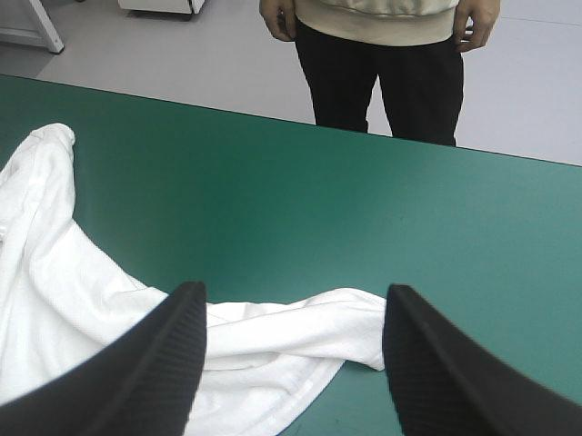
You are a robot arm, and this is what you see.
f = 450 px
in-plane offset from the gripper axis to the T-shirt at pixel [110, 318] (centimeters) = left by 20.4 and down by 23.4
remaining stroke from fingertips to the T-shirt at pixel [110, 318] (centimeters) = 32.2
